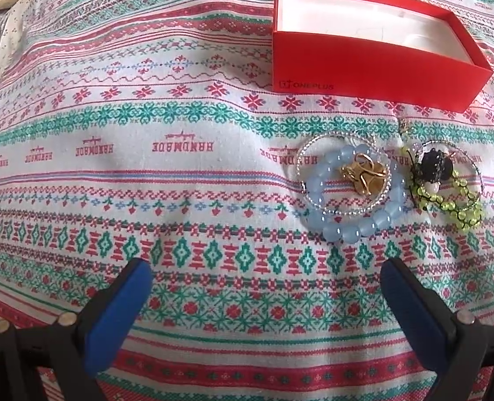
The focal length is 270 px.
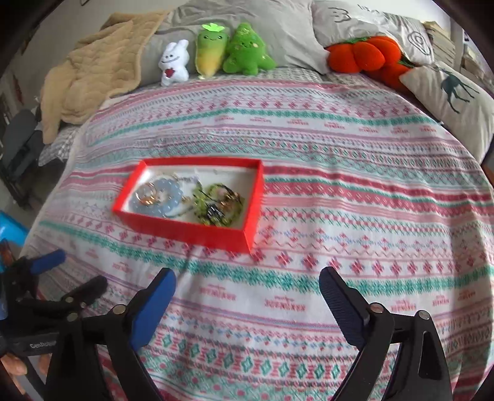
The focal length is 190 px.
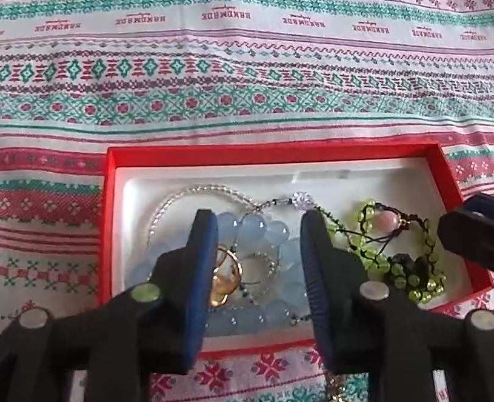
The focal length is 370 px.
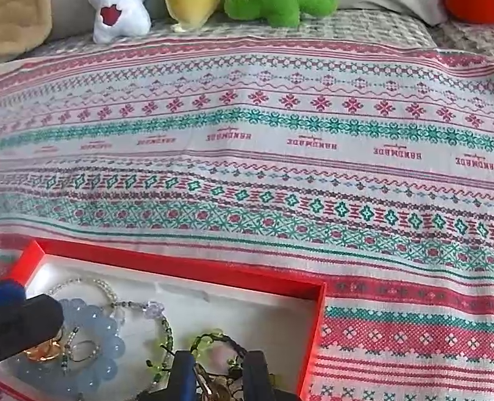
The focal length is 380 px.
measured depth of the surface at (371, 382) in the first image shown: 11cm.
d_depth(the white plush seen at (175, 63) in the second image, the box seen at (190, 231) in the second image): 27cm.
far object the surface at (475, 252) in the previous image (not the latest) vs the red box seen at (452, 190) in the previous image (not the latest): The red box seen at (452, 190) in the previous image (not the latest).
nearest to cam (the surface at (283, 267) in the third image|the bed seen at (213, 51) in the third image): The surface at (283, 267) in the third image.
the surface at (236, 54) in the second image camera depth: 43cm.
